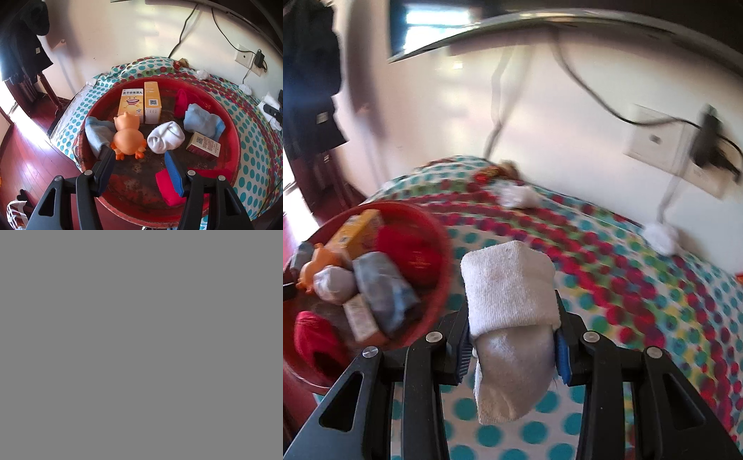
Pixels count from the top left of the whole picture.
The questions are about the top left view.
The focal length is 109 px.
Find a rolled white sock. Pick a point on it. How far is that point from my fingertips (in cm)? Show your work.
Where the fingertips would meet: at (139, 150), depth ≈ 13.1 cm
Rolled white sock: at (166, 139), depth ≈ 16.3 cm
Ahead = object depth - fingertip depth = 16.3 - 13.1 = 3.2 cm
Right of the fingertips ≈ 4.1 cm
Down from the fingertips ≈ -0.8 cm
Straight-line distance = √(ahead² + right² + down²) = √(3.2² + 4.1² + (-0.8)²) = 5.3 cm
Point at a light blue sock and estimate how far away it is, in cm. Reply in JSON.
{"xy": [201, 121], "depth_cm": 17.5}
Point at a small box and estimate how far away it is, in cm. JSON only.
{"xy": [203, 146], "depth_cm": 16.4}
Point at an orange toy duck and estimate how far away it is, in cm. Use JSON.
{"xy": [128, 139], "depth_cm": 16.6}
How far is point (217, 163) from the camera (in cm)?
16.6
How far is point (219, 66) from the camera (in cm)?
33.4
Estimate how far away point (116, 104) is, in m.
0.267
